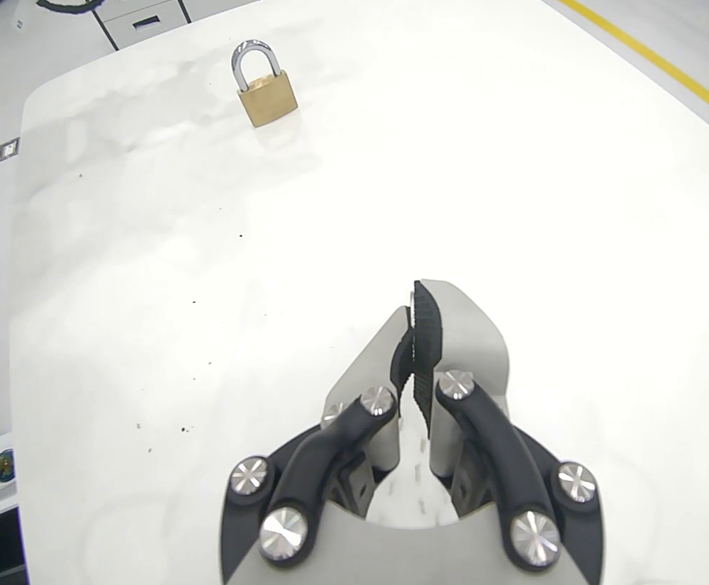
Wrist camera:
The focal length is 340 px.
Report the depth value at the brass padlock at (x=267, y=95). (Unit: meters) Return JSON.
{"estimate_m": 0.307}
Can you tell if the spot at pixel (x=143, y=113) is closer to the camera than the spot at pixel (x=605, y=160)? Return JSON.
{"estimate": false}
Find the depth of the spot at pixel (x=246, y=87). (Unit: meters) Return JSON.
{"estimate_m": 0.304}
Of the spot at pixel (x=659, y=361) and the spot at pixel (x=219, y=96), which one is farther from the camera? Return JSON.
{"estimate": "spot at pixel (x=219, y=96)"}
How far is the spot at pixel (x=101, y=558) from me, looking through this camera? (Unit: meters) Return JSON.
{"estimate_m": 0.178}
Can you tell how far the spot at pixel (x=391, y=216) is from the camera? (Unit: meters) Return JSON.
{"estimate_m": 0.249}
